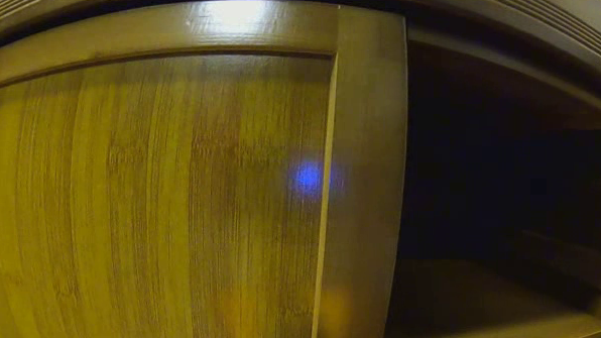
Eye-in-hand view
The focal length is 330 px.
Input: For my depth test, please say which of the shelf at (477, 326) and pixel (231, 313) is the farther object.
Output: shelf at (477, 326)
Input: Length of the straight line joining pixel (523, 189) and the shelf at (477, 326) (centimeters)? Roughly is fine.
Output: 24
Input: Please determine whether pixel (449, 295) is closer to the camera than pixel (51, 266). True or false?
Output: false
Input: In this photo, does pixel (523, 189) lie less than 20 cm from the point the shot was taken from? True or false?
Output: false
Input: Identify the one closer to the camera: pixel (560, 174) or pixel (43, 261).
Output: pixel (43, 261)
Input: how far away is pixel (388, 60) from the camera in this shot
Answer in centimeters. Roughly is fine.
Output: 13
